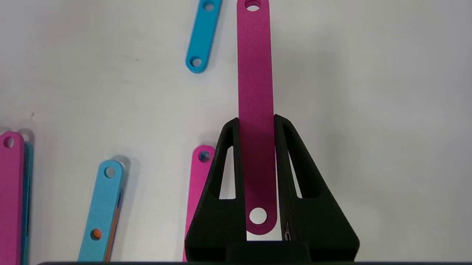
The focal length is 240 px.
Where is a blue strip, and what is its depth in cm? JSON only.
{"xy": [200, 44], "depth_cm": 20.0}
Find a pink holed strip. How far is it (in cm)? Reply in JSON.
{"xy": [204, 152], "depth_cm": 19.0}
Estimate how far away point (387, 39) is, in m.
0.200
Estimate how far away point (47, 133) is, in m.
0.209
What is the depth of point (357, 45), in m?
0.201
